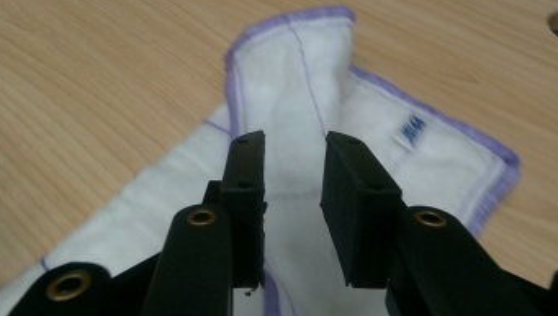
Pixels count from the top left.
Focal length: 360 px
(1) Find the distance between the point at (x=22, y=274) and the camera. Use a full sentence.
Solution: Relative to the camera, the point at (x=22, y=274) sits at a depth of 14.2 centimeters.
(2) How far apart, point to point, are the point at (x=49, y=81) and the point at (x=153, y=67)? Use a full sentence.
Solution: The distance separating the point at (x=49, y=81) and the point at (x=153, y=67) is roughly 6.1 centimeters.
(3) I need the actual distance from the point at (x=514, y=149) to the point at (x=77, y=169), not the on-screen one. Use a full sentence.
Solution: As the crow flies, the point at (x=514, y=149) to the point at (x=77, y=169) is 22.7 centimeters.
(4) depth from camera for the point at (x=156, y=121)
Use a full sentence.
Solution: From the lens, the point at (x=156, y=121) is about 19.1 centimeters away.
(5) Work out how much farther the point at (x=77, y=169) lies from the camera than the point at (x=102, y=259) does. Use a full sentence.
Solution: Compared with the point at (x=102, y=259), the point at (x=77, y=169) is farther from the lens by 2.5 centimeters.
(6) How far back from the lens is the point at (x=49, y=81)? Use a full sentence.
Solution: The camera is separated from the point at (x=49, y=81) by 20.2 centimeters.
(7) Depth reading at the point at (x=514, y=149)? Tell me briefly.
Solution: The camera depth at the point at (x=514, y=149) is 19.6 centimeters.
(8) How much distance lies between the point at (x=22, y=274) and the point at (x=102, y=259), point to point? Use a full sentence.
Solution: Measured in 3D, the distance from the point at (x=22, y=274) to the point at (x=102, y=259) is 3.3 centimeters.
